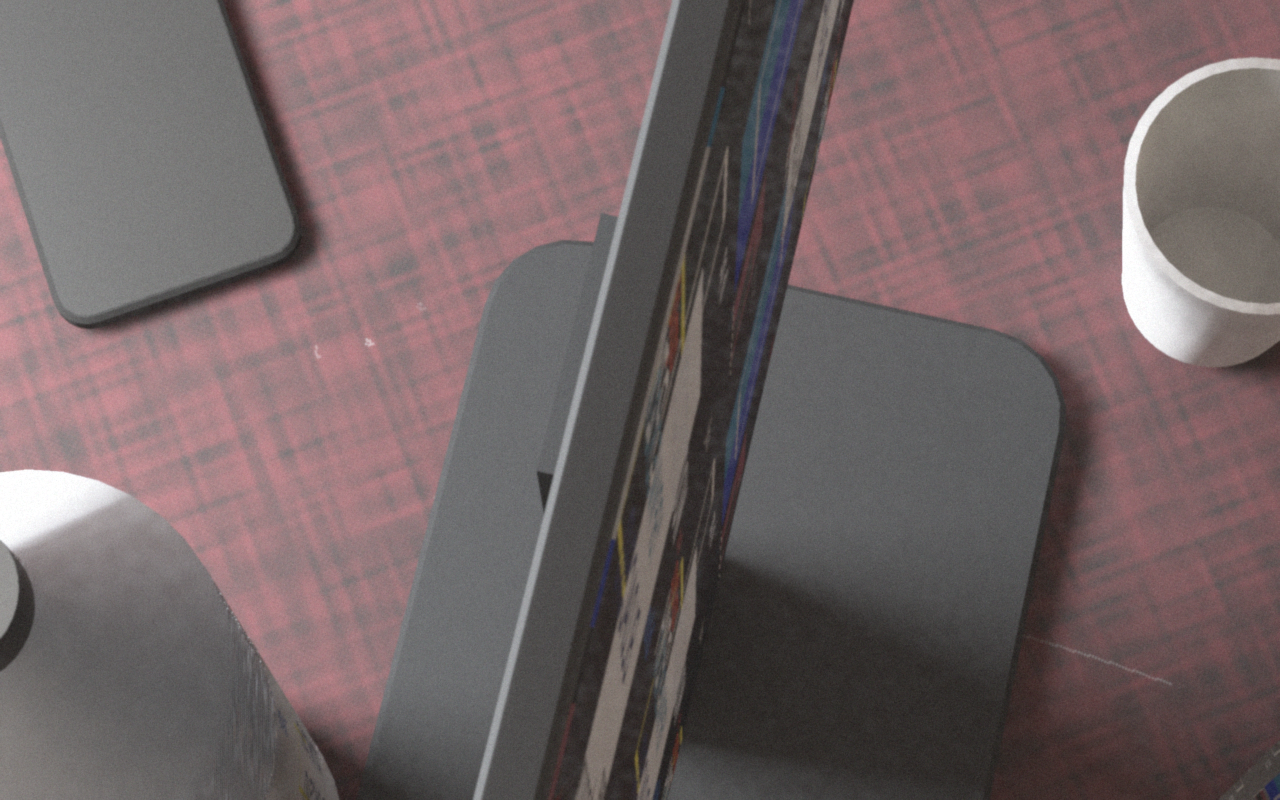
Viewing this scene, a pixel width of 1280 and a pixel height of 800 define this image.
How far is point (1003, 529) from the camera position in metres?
0.906

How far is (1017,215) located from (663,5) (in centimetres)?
12.3

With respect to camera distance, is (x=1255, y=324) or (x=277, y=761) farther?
(x=1255, y=324)

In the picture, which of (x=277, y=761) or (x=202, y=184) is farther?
(x=202, y=184)

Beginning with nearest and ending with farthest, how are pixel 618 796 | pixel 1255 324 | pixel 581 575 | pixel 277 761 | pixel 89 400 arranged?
pixel 581 575 < pixel 618 796 < pixel 277 761 < pixel 1255 324 < pixel 89 400

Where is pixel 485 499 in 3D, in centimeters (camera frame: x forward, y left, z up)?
(91.0, 4.4, -2.8)

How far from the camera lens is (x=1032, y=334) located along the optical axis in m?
0.932

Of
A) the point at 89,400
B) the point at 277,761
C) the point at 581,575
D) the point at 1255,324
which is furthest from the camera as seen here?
the point at 89,400

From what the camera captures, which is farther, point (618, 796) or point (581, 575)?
point (618, 796)

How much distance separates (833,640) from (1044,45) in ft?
0.636

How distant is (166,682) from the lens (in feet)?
2.136

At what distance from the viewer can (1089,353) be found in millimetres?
930

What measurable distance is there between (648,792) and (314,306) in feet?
1.097

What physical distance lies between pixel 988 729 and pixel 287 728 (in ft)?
0.711

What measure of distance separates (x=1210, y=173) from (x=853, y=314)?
10.9 cm

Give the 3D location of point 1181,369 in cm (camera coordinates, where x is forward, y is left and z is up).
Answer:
(92.9, -15.6, 0.9)

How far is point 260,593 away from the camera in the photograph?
35.97 inches

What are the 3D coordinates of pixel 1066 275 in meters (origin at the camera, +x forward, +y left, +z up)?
(0.937, -0.124, 0.036)

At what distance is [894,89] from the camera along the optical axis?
0.954m

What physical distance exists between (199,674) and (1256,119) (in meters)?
0.371

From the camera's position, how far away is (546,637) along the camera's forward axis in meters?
0.384

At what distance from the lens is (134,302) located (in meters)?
0.929

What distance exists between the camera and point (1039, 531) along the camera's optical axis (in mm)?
906
